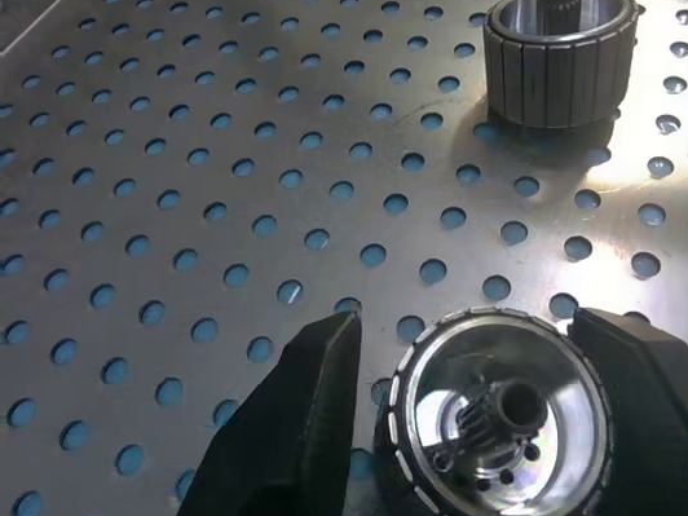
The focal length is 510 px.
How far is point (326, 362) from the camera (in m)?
0.084
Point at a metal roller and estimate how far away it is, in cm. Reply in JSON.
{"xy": [498, 442], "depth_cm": 8.5}
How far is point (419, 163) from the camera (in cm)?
13.9
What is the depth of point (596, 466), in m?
0.082
